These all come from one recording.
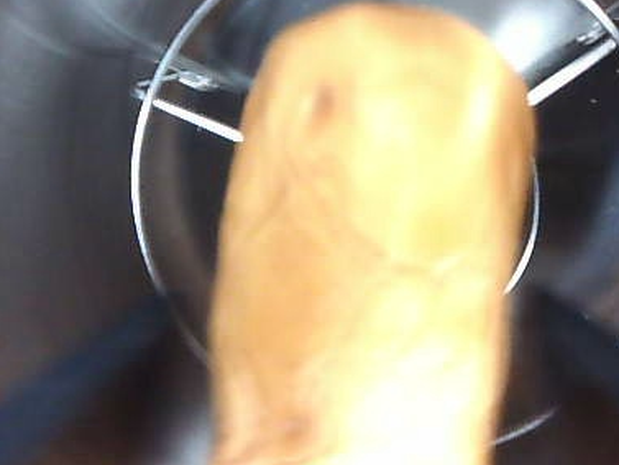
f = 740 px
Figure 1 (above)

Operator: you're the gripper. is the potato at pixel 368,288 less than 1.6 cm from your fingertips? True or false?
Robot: false
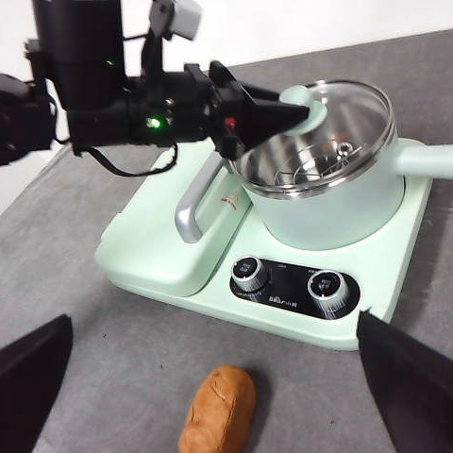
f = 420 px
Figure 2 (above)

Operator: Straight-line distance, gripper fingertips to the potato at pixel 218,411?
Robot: about 28 cm
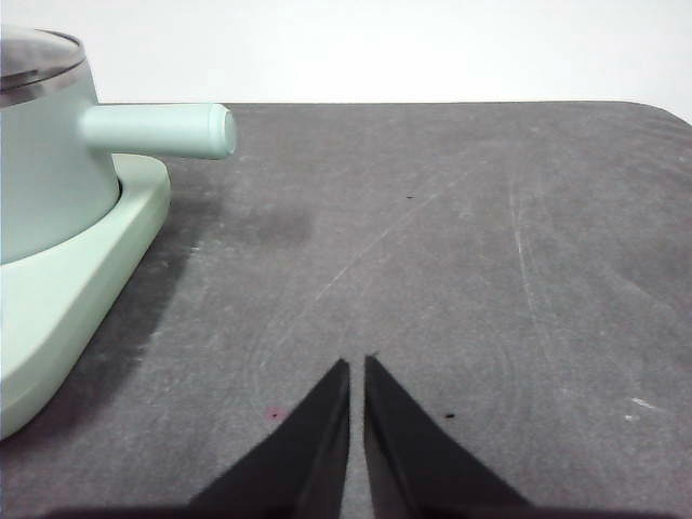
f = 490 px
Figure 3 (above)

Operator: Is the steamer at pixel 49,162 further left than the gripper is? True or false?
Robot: true
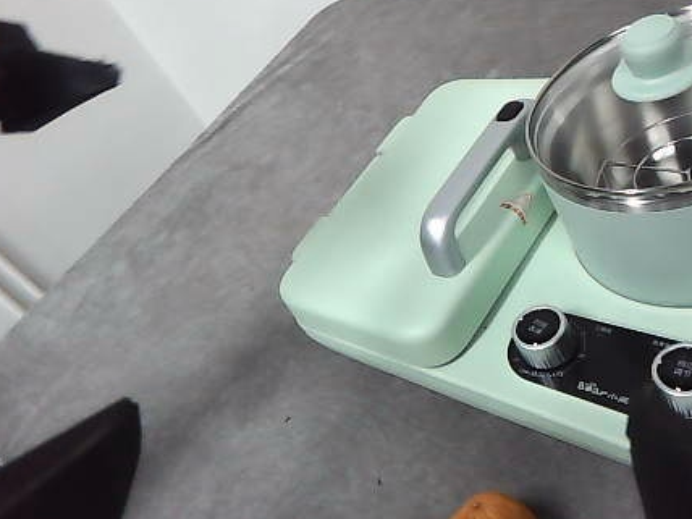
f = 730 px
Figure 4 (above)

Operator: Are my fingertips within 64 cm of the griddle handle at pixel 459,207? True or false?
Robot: true
